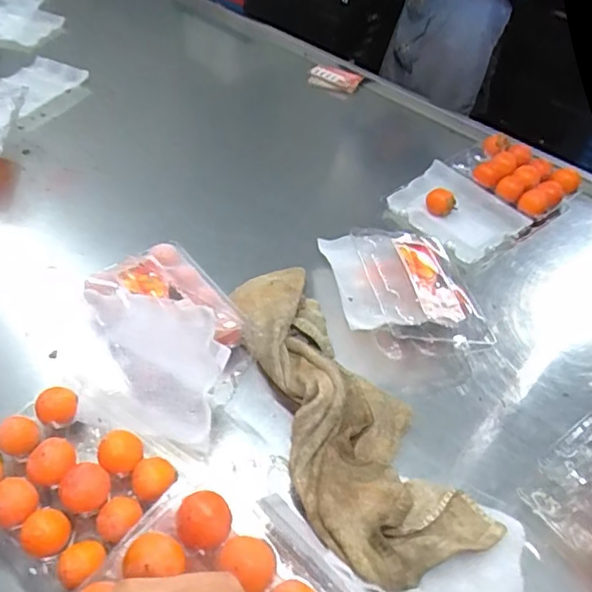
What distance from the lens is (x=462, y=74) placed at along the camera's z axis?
5.084ft

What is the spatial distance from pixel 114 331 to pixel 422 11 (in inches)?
53.61

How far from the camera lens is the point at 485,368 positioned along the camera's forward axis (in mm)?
712

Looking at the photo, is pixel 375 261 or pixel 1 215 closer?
pixel 375 261

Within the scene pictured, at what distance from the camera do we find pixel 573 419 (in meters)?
0.679

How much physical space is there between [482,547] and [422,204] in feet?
1.768

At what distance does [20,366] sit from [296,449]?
0.348 meters

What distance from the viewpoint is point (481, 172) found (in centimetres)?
96.8

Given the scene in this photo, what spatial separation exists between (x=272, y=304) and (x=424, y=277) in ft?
0.674

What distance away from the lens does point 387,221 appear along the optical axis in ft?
3.079

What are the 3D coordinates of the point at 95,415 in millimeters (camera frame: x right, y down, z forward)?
(-220, 130, 605)

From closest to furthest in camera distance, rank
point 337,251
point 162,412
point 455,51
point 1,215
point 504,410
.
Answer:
point 162,412
point 504,410
point 337,251
point 1,215
point 455,51

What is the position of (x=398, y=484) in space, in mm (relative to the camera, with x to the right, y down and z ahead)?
(102, 187, 565)

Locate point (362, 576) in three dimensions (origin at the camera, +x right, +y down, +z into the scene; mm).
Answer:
(58, 248, 505)

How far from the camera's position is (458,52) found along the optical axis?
1.520m

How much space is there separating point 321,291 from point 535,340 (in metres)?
0.298

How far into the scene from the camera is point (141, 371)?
0.611 metres

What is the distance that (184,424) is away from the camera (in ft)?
1.929

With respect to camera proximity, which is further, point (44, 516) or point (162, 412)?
point (162, 412)

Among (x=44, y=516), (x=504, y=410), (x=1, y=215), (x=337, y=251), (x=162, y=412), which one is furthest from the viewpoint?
(x=1, y=215)

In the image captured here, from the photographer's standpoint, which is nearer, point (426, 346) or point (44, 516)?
point (44, 516)

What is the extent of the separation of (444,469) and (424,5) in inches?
52.24

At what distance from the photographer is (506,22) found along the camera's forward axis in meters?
1.436
